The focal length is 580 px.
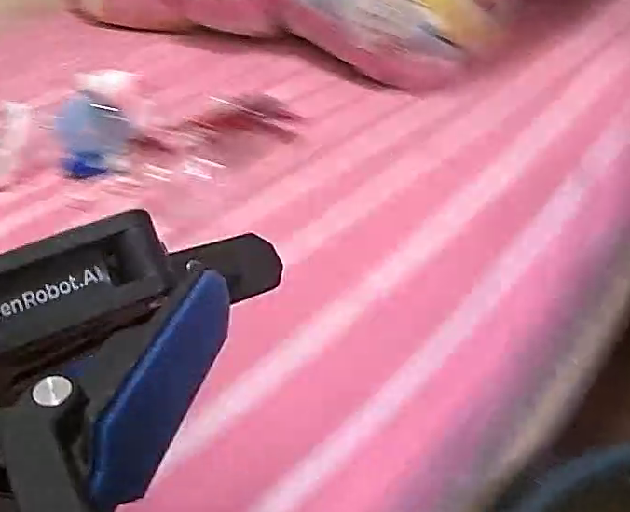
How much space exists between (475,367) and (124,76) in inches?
16.34

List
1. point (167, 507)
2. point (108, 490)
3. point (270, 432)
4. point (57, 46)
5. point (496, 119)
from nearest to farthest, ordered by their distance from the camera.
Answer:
point (108, 490)
point (167, 507)
point (270, 432)
point (496, 119)
point (57, 46)

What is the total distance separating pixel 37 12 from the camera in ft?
5.43

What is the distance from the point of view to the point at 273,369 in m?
0.38

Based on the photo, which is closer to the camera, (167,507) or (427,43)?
(167,507)

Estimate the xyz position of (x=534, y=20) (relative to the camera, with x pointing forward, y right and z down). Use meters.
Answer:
(0.791, 0.337, -0.361)

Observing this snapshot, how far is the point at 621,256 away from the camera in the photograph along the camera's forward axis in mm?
651

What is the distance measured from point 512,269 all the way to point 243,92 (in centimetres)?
42.8

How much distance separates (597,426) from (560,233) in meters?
0.44

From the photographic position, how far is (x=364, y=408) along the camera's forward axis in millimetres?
381

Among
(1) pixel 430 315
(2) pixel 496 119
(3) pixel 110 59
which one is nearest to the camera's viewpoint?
(1) pixel 430 315

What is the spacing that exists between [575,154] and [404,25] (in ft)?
0.78

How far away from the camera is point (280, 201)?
50.4 cm

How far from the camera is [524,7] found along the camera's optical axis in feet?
2.68

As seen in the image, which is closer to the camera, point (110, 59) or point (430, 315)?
point (430, 315)

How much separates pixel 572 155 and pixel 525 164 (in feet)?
0.23

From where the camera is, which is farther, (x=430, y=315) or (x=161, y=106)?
(x=161, y=106)

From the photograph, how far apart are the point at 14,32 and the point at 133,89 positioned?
1065mm

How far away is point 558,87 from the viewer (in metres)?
0.60

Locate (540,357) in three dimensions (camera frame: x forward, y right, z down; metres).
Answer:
(0.494, 0.199, 0.100)

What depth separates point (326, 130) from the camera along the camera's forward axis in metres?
0.60

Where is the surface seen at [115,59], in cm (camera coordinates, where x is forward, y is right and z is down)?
(93.0, -36.4, -31.9)

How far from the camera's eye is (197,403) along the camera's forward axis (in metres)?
0.35
